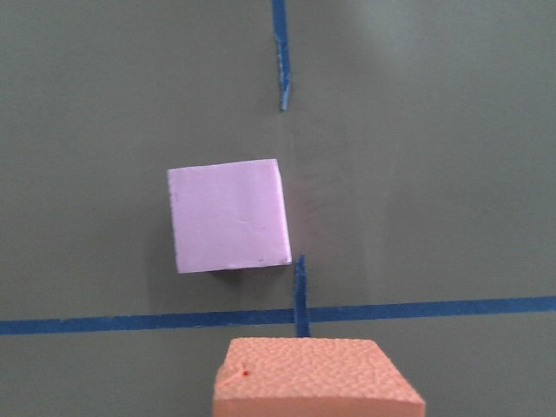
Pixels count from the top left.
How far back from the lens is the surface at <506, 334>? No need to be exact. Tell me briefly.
I'd say 27 centimeters.
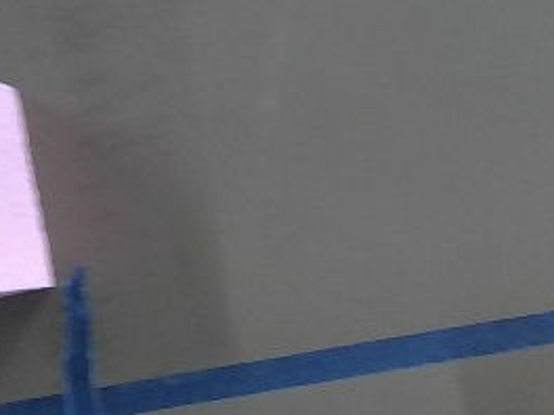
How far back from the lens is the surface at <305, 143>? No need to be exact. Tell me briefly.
I'd say 29 centimeters.
